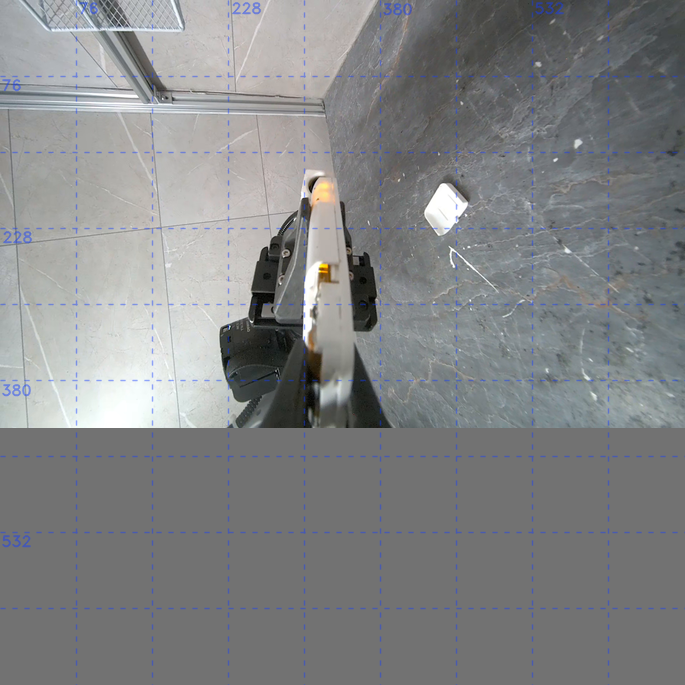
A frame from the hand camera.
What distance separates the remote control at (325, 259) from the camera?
9 centimeters

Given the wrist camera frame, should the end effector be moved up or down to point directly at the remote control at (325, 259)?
up

